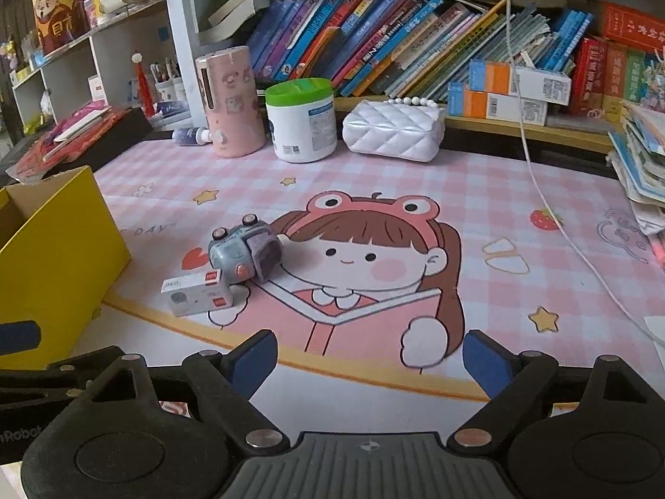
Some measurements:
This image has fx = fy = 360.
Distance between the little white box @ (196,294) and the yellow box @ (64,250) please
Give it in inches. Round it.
It's about 6 in.
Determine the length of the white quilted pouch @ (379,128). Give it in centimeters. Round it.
I'd guess 13 cm.
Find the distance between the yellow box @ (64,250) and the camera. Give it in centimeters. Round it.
Approximately 23 cm.
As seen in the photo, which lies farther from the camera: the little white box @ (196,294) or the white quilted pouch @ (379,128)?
The white quilted pouch is deeper.
